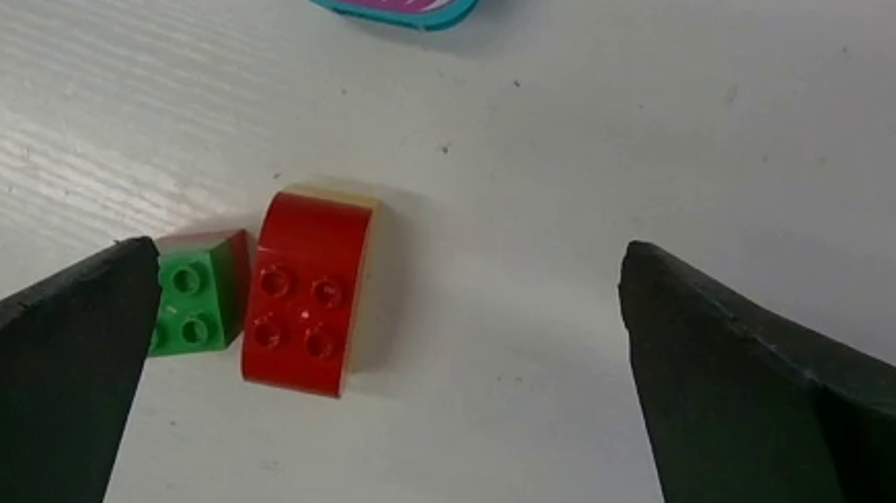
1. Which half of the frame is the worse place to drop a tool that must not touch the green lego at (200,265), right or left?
Left.
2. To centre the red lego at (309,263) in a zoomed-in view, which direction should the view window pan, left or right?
Left.
